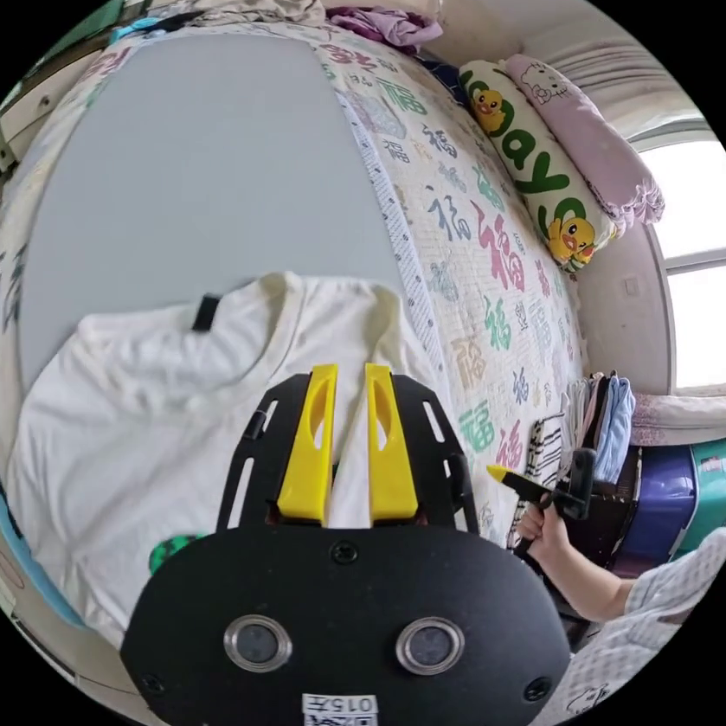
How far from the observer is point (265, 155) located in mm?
199

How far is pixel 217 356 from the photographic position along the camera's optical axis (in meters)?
0.169

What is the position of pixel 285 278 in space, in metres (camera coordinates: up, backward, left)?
(0.071, -0.190, 0.065)

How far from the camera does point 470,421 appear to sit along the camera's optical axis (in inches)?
13.16

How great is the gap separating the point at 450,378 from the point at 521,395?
0.763ft

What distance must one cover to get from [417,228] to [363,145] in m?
0.157

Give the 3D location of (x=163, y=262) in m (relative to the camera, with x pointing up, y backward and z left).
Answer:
(0.084, -0.149, 0.166)

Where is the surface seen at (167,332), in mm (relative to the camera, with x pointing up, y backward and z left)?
(23, -149, 151)

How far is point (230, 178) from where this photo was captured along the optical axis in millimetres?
179

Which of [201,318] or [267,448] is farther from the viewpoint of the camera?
[201,318]

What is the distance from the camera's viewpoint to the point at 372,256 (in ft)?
0.843

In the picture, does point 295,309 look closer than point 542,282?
Yes

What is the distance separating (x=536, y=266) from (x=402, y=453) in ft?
2.515

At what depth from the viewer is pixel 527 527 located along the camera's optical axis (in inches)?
10.36

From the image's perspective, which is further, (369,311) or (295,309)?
(369,311)

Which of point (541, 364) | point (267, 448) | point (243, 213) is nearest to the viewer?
point (267, 448)

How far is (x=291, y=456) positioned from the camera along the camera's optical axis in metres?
0.074

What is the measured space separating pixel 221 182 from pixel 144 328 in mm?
161

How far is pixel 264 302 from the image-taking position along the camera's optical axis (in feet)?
0.620

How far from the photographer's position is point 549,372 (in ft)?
1.743

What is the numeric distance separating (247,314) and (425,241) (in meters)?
0.265

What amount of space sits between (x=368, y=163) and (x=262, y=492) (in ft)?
1.261

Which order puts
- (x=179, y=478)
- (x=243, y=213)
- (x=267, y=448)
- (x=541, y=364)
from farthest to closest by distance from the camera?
(x=541, y=364) → (x=243, y=213) → (x=179, y=478) → (x=267, y=448)
